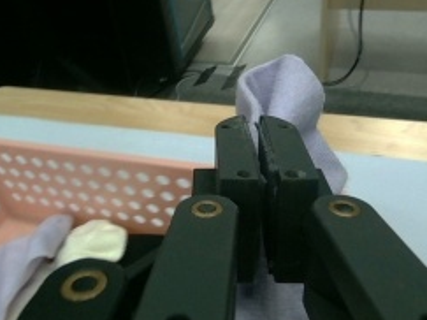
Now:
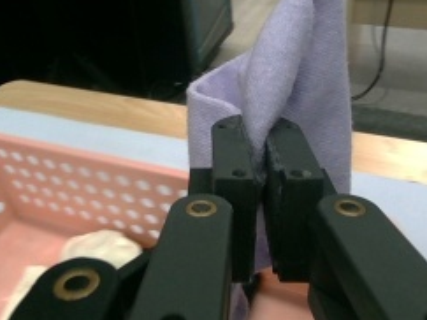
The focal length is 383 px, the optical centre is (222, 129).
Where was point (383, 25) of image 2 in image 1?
[359, 9]
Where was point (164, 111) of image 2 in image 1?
[145, 107]
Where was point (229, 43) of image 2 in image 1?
[211, 35]
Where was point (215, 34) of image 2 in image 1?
[196, 28]
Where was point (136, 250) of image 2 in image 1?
[123, 234]
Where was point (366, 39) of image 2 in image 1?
[343, 23]
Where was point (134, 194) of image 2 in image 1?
[119, 184]
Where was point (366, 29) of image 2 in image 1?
[342, 13]
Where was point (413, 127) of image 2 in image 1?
[395, 107]
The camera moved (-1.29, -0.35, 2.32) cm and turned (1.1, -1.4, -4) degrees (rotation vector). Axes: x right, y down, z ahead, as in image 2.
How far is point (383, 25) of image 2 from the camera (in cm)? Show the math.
Match in image 1: (359, 9)
Lens distortion: small
With the camera's turn undone = (359, 9) rotated by (-1.1, 1.4, 4) degrees = (377, 26)
Shift in x = 377 - 383 = -6 px, too small to triangulate
Depth by eye ≈ 130.3 cm
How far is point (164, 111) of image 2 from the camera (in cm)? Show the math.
Match in image 1: (145, 107)
Lens distortion: small
With the camera's turn undone = (145, 107) rotated by (-1.1, 1.4, 4) degrees = (156, 109)
Shift in x = 156 - 164 = -8 px, too small to triangulate
Depth by eye ≈ 45.6 cm
